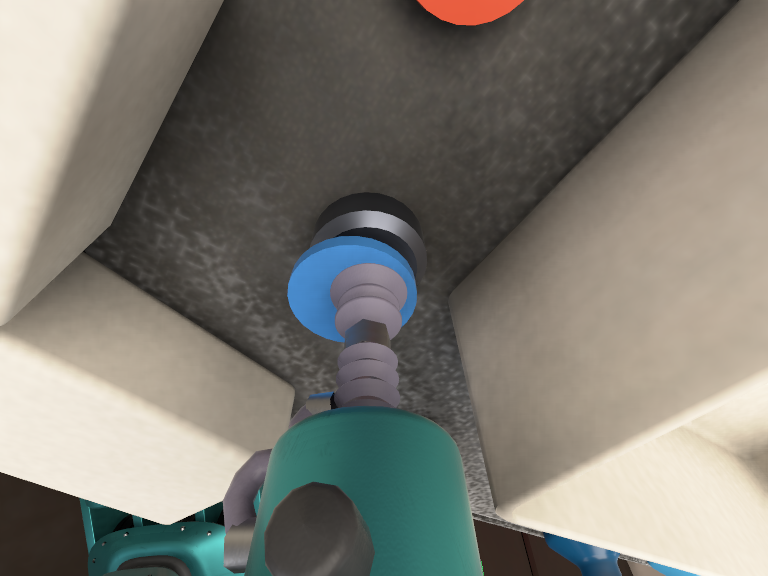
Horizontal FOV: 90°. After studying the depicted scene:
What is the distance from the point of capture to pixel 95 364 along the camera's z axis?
134 millimetres

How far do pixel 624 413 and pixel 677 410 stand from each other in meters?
0.010

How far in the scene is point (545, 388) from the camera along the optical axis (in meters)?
0.104

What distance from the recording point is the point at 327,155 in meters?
0.131

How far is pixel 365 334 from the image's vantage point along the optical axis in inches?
4.03

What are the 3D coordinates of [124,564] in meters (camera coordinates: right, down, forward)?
(-0.342, 0.365, 0.509)

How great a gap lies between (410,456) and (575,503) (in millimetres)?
91

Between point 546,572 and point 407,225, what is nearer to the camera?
point 407,225

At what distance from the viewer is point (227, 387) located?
0.565ft

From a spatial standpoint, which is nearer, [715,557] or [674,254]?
[674,254]

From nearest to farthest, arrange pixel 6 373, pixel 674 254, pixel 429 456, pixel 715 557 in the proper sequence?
pixel 429 456, pixel 674 254, pixel 6 373, pixel 715 557

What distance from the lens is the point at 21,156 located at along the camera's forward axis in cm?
7.0

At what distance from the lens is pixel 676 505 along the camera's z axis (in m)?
0.159

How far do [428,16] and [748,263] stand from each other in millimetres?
98

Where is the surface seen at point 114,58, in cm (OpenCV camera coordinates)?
(-4.6, -3.9, 6.6)

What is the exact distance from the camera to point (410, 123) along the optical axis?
125 millimetres

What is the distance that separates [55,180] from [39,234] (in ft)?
0.056

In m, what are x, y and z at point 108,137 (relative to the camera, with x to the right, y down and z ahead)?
(-0.061, -0.033, 0.086)

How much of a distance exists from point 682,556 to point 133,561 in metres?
0.630

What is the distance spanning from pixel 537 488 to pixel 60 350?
0.494 feet

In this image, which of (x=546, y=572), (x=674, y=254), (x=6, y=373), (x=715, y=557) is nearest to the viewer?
(x=674, y=254)

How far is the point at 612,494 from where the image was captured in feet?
0.452

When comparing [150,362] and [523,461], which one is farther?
[150,362]
